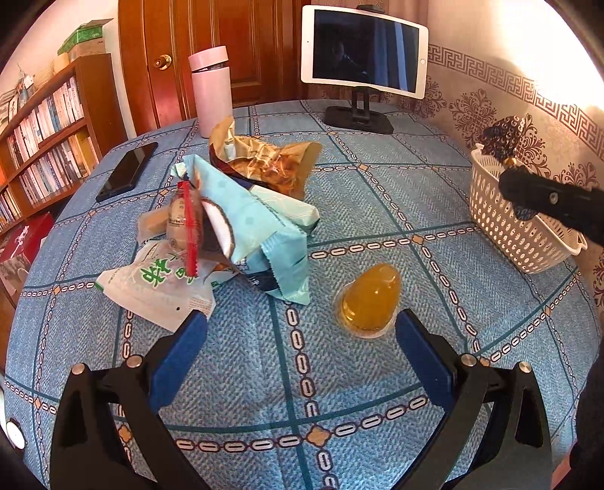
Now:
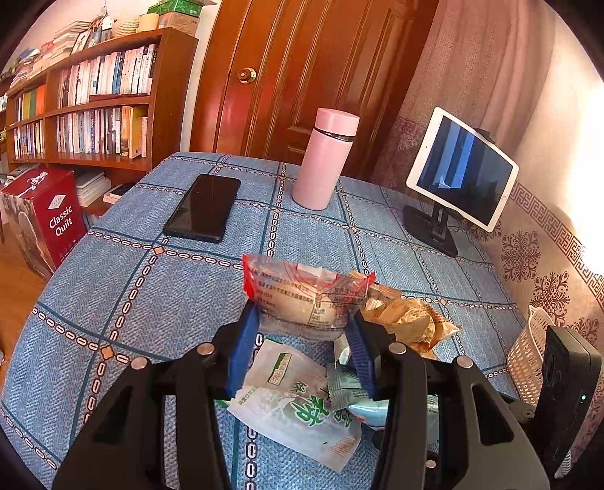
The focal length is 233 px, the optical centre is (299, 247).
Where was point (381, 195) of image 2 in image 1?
[301, 106]
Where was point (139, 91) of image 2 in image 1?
[76, 118]
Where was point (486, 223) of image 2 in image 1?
[412, 91]
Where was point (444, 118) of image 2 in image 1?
[316, 11]
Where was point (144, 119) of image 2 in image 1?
[89, 138]
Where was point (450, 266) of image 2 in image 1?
[382, 141]
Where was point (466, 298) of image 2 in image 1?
[402, 162]
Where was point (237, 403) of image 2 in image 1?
[107, 283]
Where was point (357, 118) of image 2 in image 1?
[222, 46]
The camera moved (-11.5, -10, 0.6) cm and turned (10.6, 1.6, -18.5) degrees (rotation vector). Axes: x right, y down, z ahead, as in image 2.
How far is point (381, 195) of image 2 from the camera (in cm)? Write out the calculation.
Match in image 1: (301, 106)
Lens distortion: too large to triangulate
Depth by eye ≈ 52.3 cm
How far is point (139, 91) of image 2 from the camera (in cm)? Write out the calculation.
Match in image 1: (76, 118)
Lens distortion: too large to triangulate
Depth by eye ≈ 55.6 cm
